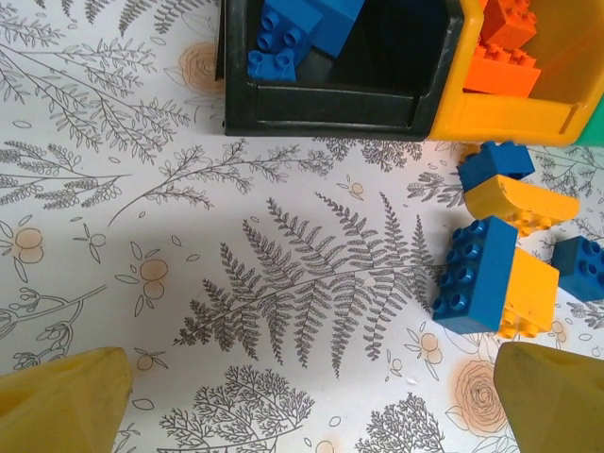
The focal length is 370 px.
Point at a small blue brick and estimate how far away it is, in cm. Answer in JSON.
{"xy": [578, 259], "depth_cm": 23.6}
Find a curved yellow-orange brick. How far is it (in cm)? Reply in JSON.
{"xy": [531, 208], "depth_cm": 22.2}
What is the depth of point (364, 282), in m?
0.211
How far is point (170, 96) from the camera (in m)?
0.214
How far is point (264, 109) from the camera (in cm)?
18.5
